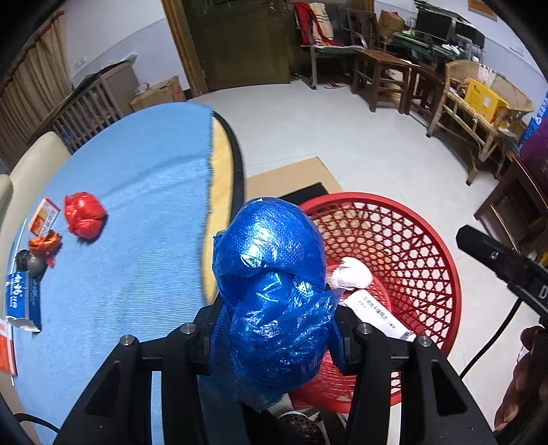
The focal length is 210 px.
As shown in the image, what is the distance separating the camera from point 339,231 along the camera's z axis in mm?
283

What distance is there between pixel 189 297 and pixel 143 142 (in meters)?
0.315

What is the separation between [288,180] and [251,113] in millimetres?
1391

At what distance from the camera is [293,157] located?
1135 mm

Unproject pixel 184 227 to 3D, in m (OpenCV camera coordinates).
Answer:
(-0.083, -0.007, 0.184)

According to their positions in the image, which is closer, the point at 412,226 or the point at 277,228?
the point at 277,228

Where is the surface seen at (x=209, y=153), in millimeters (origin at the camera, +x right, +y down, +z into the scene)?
(-79, -101, 239)

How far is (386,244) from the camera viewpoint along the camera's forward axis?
268 mm

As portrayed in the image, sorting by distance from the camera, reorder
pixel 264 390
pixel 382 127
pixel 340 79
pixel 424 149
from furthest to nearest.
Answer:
1. pixel 340 79
2. pixel 382 127
3. pixel 424 149
4. pixel 264 390

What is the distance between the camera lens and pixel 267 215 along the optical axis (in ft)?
0.317

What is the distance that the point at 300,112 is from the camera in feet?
4.636

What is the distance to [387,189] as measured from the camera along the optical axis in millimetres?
944

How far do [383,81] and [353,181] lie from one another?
3.341 ft

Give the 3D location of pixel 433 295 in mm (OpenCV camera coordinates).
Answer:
(200, 75, 200)

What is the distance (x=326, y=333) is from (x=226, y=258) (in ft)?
0.179

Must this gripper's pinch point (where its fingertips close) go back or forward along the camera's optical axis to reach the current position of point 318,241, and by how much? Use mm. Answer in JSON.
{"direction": "back", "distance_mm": 27}

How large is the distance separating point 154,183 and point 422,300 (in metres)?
0.375

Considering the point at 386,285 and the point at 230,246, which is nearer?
the point at 230,246

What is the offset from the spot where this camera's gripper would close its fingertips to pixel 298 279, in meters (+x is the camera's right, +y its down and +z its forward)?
(0.011, -0.016, -0.042)

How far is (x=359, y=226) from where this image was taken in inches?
10.66

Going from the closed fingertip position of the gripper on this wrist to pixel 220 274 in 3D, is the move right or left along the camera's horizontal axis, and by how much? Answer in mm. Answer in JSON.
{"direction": "left", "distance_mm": 23}

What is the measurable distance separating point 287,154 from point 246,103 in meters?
0.916

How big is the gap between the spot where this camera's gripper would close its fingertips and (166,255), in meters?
0.105

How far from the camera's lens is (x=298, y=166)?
451mm

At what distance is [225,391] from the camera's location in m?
0.087

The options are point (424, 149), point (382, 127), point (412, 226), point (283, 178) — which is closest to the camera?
point (412, 226)

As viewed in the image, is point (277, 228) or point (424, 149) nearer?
point (277, 228)
